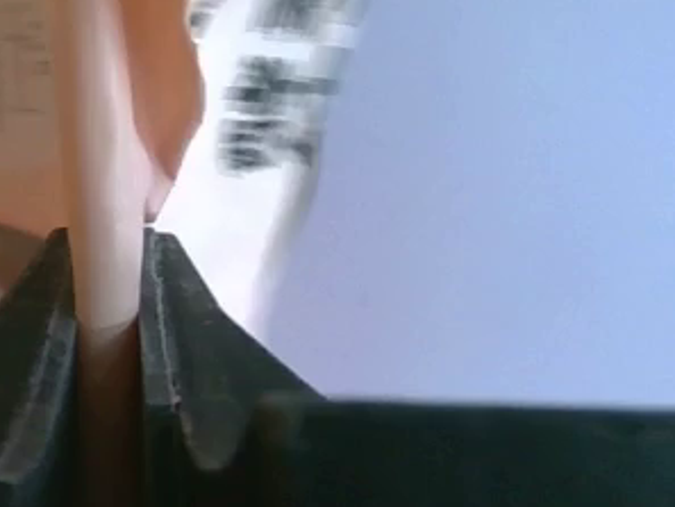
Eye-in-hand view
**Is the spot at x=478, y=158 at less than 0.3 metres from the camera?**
No

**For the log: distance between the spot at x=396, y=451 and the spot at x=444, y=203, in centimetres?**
65 centimetres

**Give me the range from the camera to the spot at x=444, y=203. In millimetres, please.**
683 millimetres

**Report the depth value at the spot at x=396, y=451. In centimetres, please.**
4 centimetres

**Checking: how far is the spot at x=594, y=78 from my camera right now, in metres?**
0.64 metres

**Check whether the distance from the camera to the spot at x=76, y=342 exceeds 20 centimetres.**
No

